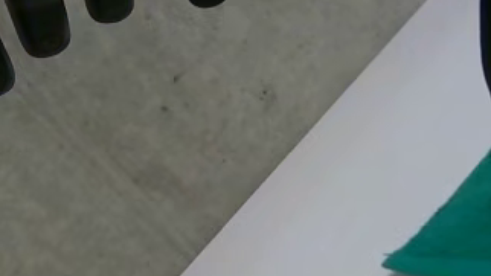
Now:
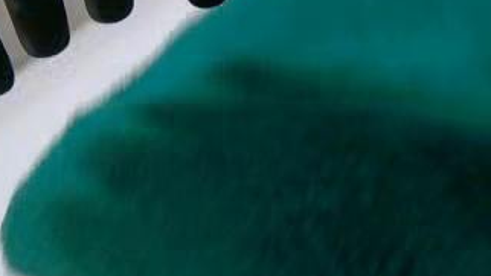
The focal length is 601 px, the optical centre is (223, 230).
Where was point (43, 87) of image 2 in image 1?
[310, 186]
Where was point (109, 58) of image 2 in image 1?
[366, 152]
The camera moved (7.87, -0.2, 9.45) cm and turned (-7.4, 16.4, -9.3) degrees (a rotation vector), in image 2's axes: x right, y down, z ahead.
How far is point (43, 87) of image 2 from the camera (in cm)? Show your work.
In image 1: (310, 186)
Lens distortion: small
Without the rotation = (310, 186) rotated by (7.4, -16.4, 9.3) degrees = (150, 108)
Parallax in x = 150 - 43 = 107 px
Pixels from centre = 150 - 223 = -73 px
Depth = (focal length * move right - pixels from centre * move ahead) / parallax = (601 * 7.87 - (-73) * 9.45) / 107 = (4729.87 - (-689.85)) / 107 = 5419.72 / 107 = 50.7 cm
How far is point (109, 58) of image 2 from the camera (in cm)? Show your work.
In image 1: (366, 152)
Lens distortion: small
Without the rotation = (366, 152) rotated by (7.4, -16.4, 9.3) degrees = (210, 85)
Parallax in x = 210 - 109 = 101 px
Pixels from centre = 210 - 223 = -13 px
Depth = (focal length * move right - pixels from centre * move ahead) / parallax = (601 * 7.87 - (-13) * 9.45) / 101 = (4729.87 - (-122.85)) / 101 = 4852.72 / 101 = 48.0 cm
